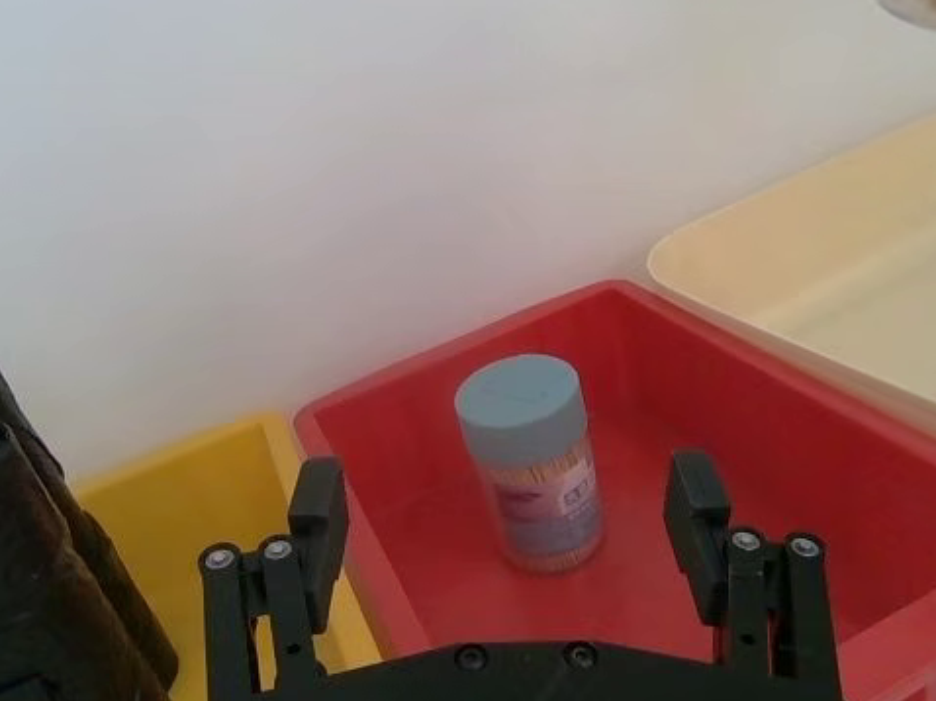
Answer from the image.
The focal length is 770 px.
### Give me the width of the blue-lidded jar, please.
Roughly 4.3 cm

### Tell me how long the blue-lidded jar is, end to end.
Roughly 9.2 cm

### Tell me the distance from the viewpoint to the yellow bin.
Roughly 35.8 cm

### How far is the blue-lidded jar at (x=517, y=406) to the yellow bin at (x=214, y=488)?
Roughly 15.5 cm

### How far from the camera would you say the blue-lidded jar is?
Roughly 29.9 cm

